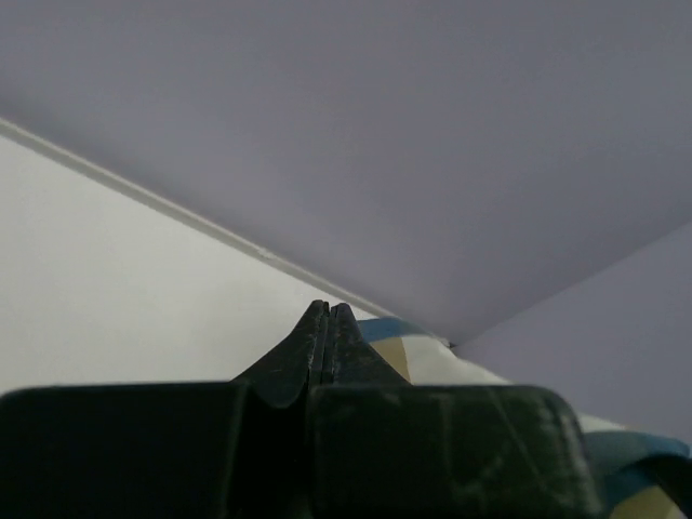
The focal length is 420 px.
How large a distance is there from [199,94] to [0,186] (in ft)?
0.761

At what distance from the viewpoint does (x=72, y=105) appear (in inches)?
19.51

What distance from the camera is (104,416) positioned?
3.2 centimetres

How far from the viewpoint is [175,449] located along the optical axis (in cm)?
3.1

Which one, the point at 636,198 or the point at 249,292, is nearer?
the point at 249,292

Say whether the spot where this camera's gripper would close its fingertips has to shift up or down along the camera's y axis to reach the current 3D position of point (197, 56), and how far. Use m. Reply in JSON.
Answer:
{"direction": "up", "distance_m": 0.250}

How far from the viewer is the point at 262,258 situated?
0.690 m

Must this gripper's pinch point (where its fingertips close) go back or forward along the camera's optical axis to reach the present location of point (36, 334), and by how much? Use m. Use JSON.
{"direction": "forward", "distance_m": 0.231}

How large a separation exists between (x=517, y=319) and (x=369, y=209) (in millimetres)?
488

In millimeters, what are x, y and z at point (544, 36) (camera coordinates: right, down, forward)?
(229, -269, 491)

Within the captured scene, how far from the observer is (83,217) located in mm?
490

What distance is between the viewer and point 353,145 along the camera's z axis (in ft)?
1.894

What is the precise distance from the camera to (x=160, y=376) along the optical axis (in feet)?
1.455

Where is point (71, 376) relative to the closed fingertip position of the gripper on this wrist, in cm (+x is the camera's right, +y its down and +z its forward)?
(-24.7, 8.5, 23.2)

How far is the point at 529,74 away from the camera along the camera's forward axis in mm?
525

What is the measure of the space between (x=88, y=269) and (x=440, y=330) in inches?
28.62

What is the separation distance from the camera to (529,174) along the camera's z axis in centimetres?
64.7

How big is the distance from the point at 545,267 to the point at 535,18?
48.5cm

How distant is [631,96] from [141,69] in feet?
2.043

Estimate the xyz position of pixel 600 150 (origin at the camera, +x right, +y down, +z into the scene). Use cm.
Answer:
(37.6, -17.1, 62.5)

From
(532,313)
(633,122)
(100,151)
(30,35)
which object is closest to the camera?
(30,35)

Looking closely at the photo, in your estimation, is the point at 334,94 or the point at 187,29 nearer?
the point at 187,29

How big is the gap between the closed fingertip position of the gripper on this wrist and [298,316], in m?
0.523

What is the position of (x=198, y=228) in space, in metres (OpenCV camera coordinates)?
(-0.222, -0.055, 0.624)

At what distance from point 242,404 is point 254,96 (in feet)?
1.738

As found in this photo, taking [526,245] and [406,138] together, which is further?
[526,245]

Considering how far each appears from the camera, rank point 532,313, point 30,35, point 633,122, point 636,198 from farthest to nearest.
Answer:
point 532,313
point 636,198
point 633,122
point 30,35
